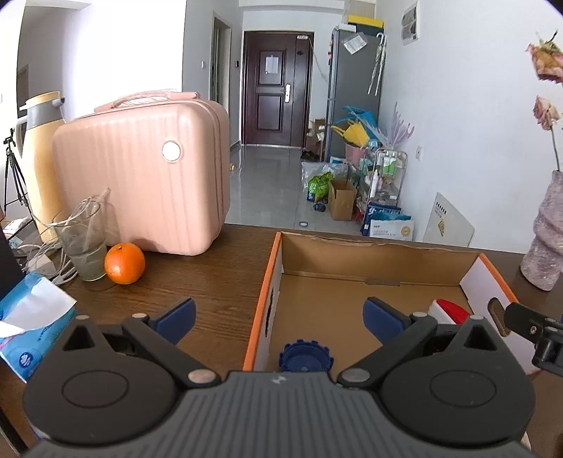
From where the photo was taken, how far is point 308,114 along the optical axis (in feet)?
13.667

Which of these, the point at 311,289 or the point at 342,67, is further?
the point at 342,67

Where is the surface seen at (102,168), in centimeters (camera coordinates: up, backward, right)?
(9.9, -31.9, -26.5)

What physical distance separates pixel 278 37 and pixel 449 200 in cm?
401.4

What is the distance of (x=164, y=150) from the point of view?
0.306m

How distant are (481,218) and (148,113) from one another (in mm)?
1184

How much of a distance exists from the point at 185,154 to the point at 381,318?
11.58 inches

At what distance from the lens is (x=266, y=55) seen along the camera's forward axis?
369.5 centimetres

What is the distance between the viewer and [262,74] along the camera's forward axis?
387.8 cm

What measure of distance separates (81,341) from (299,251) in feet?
1.031

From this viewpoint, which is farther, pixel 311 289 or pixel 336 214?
pixel 336 214

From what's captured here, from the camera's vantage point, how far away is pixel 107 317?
11.09 inches

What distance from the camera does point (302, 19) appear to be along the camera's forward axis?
3261 mm

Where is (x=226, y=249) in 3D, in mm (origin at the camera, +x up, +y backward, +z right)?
(-25, -434, -90)

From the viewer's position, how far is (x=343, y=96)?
8.129 feet

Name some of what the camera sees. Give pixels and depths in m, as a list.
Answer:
- blue cap [304,356]: 0.251 m

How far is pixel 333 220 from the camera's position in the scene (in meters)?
2.222

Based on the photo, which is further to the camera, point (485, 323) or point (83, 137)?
point (83, 137)
